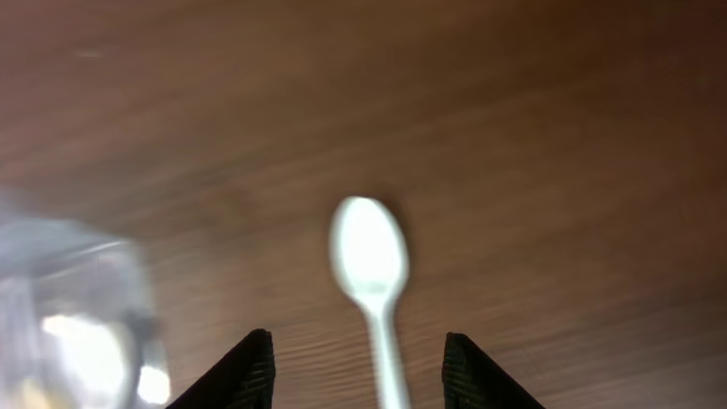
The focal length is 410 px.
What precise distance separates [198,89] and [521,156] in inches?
8.59

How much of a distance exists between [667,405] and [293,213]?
23.2 centimetres

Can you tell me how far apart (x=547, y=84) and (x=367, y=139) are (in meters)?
0.117

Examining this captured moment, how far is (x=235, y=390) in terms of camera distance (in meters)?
0.068

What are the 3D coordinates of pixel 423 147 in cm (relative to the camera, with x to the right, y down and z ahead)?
(3.7, -3.5, 25.6)

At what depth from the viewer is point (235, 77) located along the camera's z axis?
27.8 cm

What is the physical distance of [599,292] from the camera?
231 mm

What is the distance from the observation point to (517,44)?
0.262 metres

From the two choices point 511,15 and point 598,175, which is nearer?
point 598,175

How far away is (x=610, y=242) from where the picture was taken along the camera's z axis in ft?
0.770

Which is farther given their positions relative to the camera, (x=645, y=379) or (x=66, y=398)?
(x=66, y=398)

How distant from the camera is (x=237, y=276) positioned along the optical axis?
25.2 centimetres

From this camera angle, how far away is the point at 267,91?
27.3 cm

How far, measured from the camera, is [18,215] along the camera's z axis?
0.898 feet

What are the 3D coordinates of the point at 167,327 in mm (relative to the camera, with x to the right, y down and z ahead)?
(-121, 76, 251)

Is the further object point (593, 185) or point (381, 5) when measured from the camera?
point (381, 5)

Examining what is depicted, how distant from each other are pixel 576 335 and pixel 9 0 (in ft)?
1.525

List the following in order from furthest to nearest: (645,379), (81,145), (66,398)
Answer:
(81,145)
(66,398)
(645,379)

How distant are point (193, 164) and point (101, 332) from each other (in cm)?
12.1

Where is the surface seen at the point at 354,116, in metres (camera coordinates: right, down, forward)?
(-0.006, -0.057, 0.264)

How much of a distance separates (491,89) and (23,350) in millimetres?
342

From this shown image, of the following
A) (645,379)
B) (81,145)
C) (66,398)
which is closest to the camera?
(645,379)

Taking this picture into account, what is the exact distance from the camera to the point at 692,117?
0.243 metres
